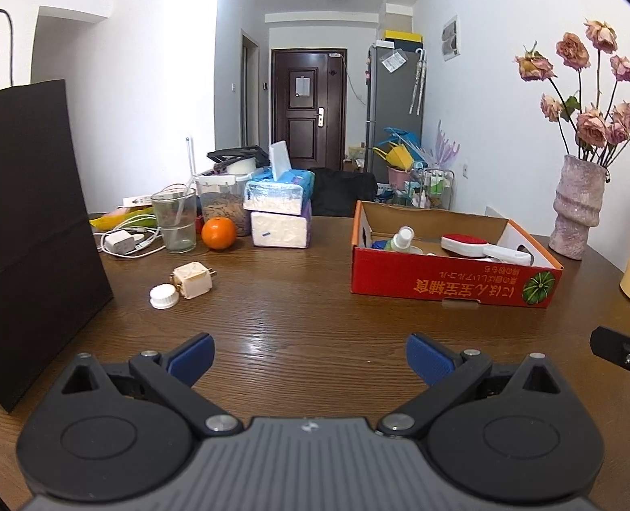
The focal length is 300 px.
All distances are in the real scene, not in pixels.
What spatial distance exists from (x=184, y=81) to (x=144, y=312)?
2.779 meters

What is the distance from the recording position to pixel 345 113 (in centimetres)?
441.1

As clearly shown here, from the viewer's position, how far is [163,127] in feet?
8.221

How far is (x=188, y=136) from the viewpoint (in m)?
2.536

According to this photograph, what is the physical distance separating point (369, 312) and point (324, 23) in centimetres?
497.4

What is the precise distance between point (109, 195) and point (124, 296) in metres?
3.313

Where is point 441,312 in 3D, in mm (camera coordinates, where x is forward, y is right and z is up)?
(377, 171, -76)

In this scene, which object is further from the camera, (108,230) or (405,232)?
(108,230)

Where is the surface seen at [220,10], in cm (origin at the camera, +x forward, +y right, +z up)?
(207.7, -89.5, 235.7)

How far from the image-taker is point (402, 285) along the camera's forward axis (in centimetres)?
39.7

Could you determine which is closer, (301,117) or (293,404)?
(293,404)

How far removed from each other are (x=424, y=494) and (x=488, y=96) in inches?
76.69

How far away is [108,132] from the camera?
2522mm

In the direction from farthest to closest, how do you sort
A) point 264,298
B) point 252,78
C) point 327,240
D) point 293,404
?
point 252,78 → point 327,240 → point 264,298 → point 293,404

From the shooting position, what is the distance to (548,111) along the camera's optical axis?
491mm

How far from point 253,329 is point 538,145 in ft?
4.434

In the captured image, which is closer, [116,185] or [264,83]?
[116,185]

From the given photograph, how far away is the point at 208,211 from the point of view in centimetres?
58.2

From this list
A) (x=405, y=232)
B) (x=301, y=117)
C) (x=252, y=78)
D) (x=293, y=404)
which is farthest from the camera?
(x=301, y=117)

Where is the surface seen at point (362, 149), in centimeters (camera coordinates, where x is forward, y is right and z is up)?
(446.2, 73.5, 165.5)

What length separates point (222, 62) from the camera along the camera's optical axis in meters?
2.436

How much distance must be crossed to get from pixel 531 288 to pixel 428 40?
9.973ft

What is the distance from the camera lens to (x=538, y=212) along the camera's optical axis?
1.023 meters
